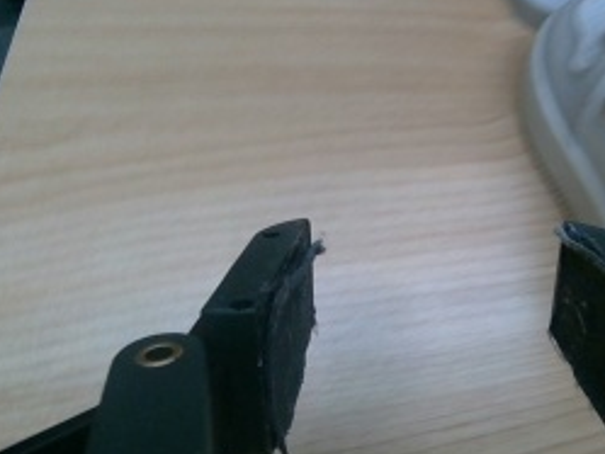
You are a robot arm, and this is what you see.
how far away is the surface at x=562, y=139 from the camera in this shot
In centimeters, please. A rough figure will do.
About 17 cm.
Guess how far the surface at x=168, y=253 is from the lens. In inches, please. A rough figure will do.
The camera is 7 in from the surface at x=168, y=253.
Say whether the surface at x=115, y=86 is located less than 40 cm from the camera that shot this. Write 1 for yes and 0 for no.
1
